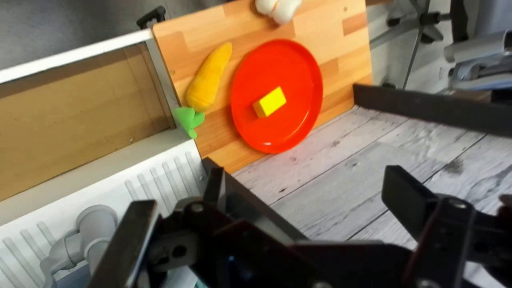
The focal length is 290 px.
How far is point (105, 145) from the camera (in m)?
0.47
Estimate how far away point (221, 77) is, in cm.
42.8
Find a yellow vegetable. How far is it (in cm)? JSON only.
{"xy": [208, 80], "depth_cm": 39.7}
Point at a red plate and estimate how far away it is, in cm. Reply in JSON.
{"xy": [297, 68], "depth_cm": 48.8}
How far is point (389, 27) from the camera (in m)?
1.36
